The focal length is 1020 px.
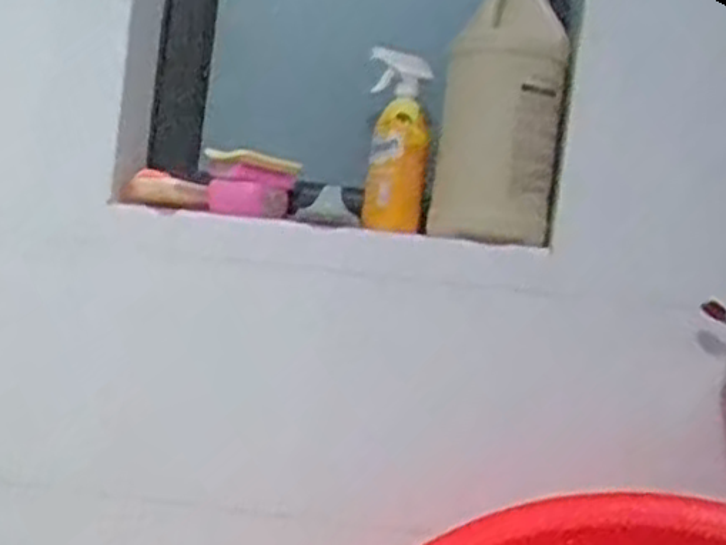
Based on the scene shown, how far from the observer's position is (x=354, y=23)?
1292 mm

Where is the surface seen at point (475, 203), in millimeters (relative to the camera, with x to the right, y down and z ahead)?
(137, -84, 1249)

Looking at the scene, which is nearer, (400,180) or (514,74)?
(514,74)

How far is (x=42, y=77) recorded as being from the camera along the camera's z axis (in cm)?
125.0

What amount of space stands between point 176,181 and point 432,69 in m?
0.350

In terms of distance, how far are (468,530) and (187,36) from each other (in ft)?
2.343

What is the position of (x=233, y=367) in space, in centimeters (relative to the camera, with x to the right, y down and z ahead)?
(-17.9, 13.1, 140.5)

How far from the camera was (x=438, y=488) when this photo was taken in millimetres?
1584

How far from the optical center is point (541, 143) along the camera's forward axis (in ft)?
3.757

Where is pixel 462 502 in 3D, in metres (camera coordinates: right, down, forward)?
(0.154, 0.356, 1.586)

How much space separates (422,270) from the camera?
4.167 feet

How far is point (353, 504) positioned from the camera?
1.604 m

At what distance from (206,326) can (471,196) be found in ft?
1.307

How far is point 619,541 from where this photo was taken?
101.4 cm

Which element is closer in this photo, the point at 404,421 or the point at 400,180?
the point at 400,180

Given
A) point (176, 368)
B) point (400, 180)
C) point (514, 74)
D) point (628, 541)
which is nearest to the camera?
point (628, 541)

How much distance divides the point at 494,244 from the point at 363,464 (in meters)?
0.548

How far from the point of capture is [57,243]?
51.50 inches

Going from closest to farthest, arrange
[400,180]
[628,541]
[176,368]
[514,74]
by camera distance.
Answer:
[628,541]
[514,74]
[400,180]
[176,368]

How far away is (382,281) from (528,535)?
375mm

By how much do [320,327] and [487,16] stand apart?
0.456 meters

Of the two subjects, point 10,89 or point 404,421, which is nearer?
point 10,89

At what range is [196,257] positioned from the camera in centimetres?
128.8
